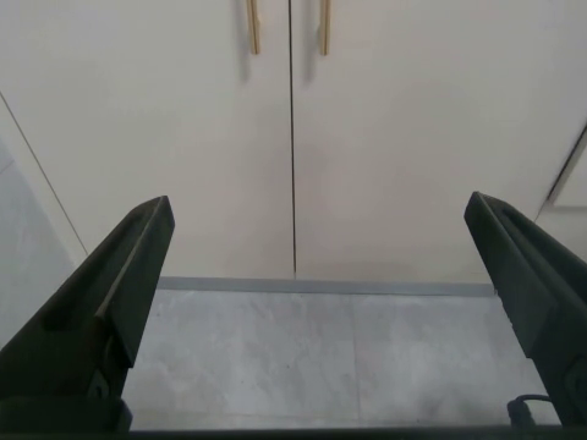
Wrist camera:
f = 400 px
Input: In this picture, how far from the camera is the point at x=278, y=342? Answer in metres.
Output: Around 0.815 meters
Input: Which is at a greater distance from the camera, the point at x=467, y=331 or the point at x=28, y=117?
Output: The point at x=467, y=331
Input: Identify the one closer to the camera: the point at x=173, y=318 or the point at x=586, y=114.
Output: The point at x=586, y=114
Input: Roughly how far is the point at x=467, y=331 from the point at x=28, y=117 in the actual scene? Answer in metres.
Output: Around 0.879 meters
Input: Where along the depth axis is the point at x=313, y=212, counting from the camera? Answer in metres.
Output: Around 0.660 meters
